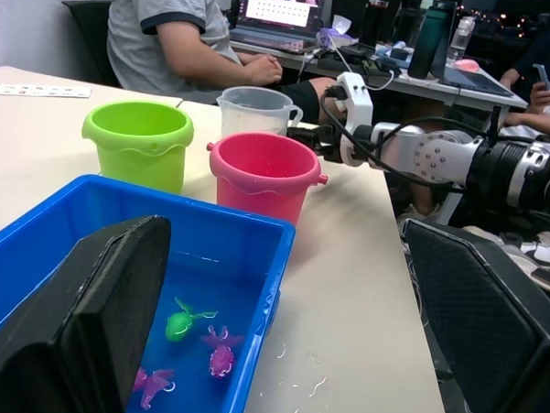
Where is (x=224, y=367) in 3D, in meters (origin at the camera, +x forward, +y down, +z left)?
(0.250, 0.113, 0.036)

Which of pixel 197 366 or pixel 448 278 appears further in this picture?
pixel 197 366

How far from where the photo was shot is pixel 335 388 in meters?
0.279

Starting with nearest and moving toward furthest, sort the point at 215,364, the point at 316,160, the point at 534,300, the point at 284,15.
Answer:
1. the point at 534,300
2. the point at 215,364
3. the point at 316,160
4. the point at 284,15

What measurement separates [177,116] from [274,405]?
1.098 feet

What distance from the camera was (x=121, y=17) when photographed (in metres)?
0.913

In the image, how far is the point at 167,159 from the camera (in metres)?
0.387

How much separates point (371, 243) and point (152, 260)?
1.283 feet

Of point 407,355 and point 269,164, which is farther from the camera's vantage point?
point 269,164

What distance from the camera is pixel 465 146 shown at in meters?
0.376

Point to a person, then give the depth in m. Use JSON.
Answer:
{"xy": [172, 34], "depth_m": 0.868}

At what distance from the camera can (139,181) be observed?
397mm

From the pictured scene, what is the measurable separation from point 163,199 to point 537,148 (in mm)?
354

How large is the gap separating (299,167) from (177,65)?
0.636 metres

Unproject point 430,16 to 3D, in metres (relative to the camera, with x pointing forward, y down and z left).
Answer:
(1.084, -0.582, -0.476)

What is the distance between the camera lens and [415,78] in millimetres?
1153

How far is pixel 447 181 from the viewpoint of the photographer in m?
0.397

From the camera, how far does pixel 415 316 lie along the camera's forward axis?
0.355 m
